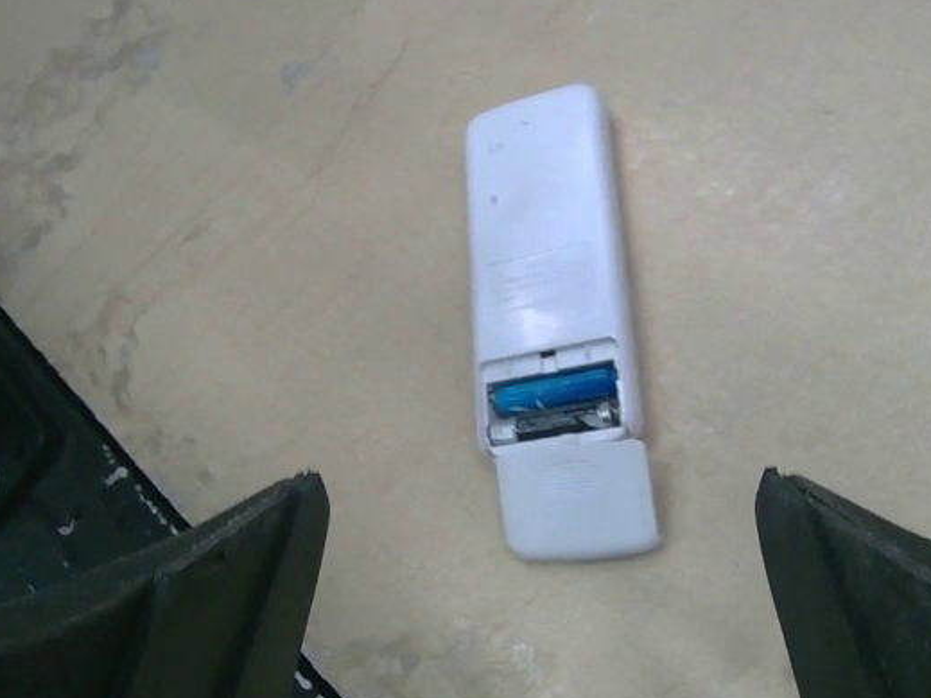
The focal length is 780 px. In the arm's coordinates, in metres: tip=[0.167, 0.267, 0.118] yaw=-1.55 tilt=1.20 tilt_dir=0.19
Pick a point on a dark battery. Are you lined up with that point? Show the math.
Dark battery: pixel (564, 424)
Going straight down, the gripper lands at: (681, 541)
Gap right in the image ~ -0.032 m
Gap up in the image ~ 0.036 m
Image right, in the arm's axes = (cos(yaw), sin(yaw)) = (cos(-1.55), sin(-1.55)) = (0.021, -1.000)
Image up, in the arm's axes = (-sin(yaw), cos(yaw)) = (1.000, 0.021)
Move = gap right * image right + gap up * image up = -0.032 * (0.021, -1.000) + 0.036 * (1.000, 0.021) = (0.035, 0.033) m
Target = tip + move = (0.167, 0.267) + (0.035, 0.033) = (0.202, 0.300) m
Length of the move = sqrt(0.035**2 + 0.033**2) = 0.048 m
Lined up (within 0.02 m)? 0.048 >= 0.02, so no
